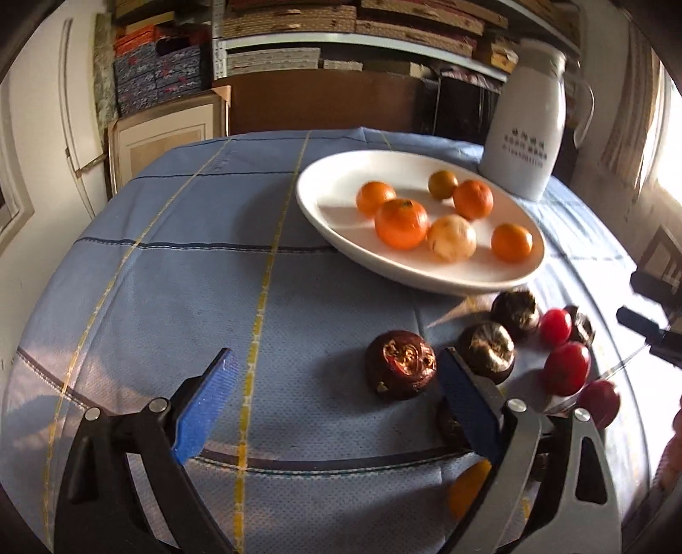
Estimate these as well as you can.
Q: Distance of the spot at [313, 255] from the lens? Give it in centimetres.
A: It's 21.8 centimetres away.
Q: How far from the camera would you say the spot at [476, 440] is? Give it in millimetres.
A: Estimated at 67 millimetres.
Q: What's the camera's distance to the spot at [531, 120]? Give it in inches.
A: Somewhere near 10.8 inches.
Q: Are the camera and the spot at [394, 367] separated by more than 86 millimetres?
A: yes
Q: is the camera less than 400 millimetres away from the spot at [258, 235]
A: yes
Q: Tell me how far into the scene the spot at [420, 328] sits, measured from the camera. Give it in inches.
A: That's 6.7 inches.
